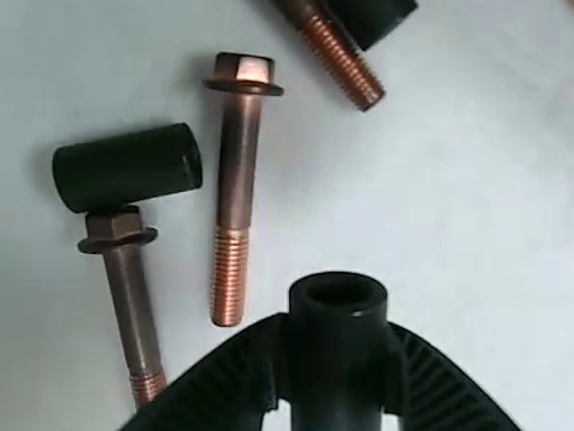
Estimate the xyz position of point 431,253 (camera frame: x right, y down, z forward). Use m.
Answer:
(0.042, 0.011, 0.175)

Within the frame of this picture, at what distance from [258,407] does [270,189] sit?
0.07 m

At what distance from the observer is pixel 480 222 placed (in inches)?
6.78

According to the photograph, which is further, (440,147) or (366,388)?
(440,147)

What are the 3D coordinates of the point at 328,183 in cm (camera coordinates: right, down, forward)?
(1.2, -0.9, 17.3)

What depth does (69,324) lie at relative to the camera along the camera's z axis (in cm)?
18.5

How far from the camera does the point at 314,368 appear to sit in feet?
0.40

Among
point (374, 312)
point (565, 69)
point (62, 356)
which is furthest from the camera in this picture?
point (62, 356)

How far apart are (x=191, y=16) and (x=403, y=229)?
0.08m

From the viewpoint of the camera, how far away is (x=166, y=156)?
0.16m

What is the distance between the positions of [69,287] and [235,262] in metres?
0.05

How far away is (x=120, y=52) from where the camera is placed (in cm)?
17.0

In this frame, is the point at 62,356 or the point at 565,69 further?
the point at 62,356

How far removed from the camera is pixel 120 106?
6.80 inches

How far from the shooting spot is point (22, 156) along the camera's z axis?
0.18 meters

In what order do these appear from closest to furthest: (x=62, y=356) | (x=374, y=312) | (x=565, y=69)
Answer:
1. (x=374, y=312)
2. (x=565, y=69)
3. (x=62, y=356)

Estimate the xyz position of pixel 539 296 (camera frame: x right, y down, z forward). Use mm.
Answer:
(76, 24, 175)

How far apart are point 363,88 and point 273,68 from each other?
0.02 m

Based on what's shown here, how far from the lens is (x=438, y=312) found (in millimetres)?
178

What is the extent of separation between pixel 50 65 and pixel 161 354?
85 millimetres

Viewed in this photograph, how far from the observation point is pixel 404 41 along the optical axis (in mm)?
165

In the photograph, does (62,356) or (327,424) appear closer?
(327,424)
